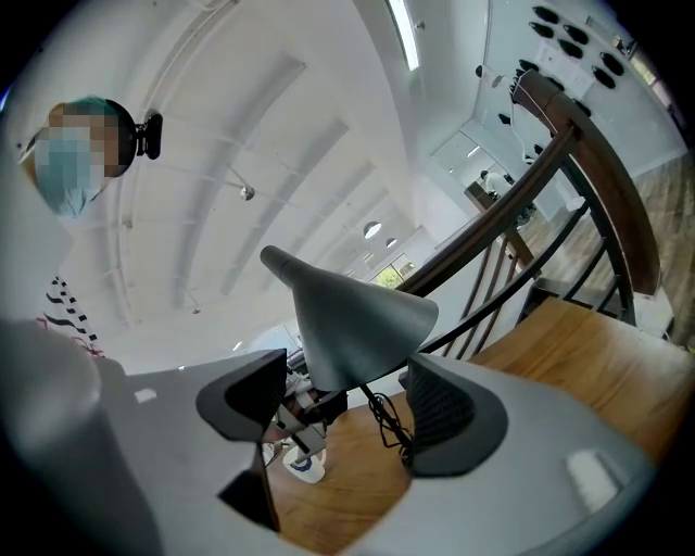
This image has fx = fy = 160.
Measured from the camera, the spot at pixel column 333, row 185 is 3.66 meters away.
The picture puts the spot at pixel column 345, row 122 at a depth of 2.37 meters.
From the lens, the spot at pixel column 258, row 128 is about 1.70 meters away.
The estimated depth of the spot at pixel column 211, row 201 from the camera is 2.12 meters.
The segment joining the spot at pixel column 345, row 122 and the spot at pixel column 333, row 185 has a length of 1.46 meters.
